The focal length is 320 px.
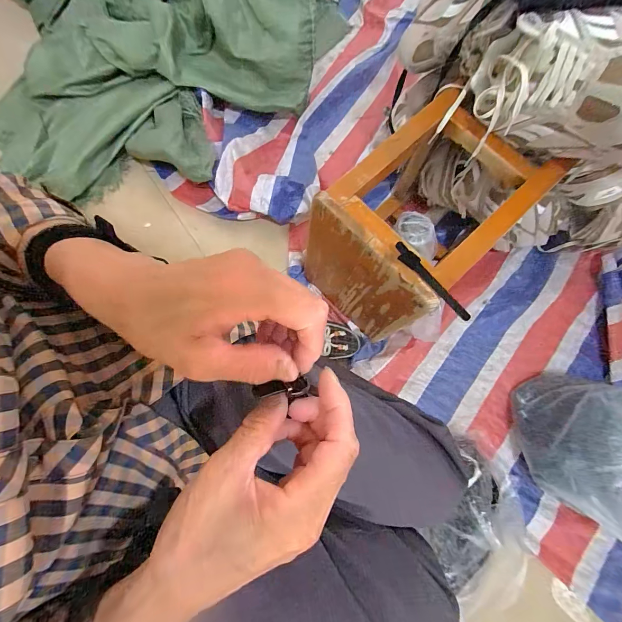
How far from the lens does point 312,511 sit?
0.15 m

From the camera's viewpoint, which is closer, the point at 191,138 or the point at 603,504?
the point at 603,504

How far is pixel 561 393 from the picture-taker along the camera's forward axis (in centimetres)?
62.2

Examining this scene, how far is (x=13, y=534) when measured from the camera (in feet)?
0.48

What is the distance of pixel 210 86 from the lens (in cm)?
78.1

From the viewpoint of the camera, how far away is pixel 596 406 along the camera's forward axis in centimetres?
55.7

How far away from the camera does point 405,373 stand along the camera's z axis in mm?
708

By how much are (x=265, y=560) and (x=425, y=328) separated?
49.2 cm

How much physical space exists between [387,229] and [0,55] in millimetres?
1575

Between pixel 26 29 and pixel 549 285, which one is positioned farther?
pixel 26 29

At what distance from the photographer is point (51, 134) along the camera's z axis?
786 millimetres

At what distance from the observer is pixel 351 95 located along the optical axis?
879 millimetres

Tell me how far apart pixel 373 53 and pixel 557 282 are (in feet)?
2.55

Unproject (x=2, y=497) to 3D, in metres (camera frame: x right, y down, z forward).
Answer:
(-0.139, 0.084, 0.146)

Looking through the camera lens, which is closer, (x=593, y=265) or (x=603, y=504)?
(x=603, y=504)

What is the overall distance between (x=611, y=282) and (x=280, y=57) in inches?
36.40

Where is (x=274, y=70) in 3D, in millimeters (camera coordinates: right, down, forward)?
(-87, -571, 764)

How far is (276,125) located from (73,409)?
84.4 cm

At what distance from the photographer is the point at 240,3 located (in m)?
0.69

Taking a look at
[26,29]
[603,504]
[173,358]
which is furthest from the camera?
[26,29]

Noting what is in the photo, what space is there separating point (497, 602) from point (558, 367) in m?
0.47

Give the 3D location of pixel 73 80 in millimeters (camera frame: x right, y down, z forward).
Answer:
(-586, -569, 794)

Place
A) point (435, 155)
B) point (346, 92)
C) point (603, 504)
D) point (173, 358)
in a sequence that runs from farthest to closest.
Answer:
1. point (346, 92)
2. point (435, 155)
3. point (603, 504)
4. point (173, 358)
